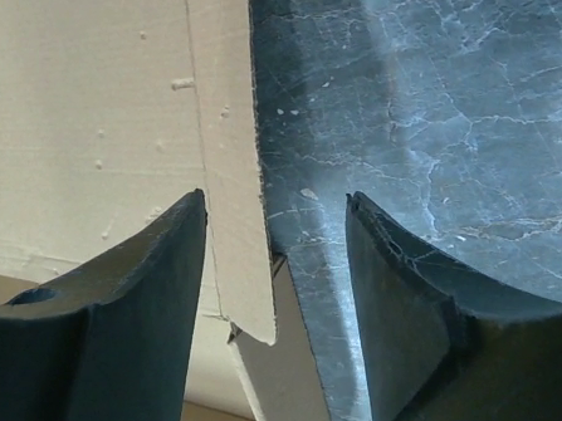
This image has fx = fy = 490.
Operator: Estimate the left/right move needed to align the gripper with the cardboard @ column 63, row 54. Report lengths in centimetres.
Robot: left: 10.7
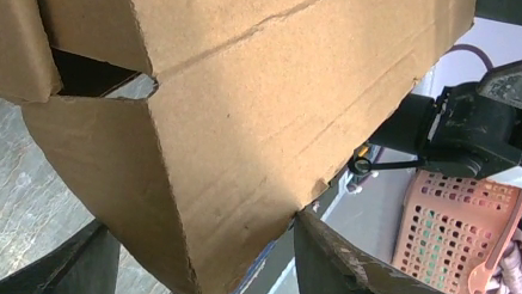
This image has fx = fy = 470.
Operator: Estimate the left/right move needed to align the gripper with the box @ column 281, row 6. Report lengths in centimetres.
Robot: right: 2.0
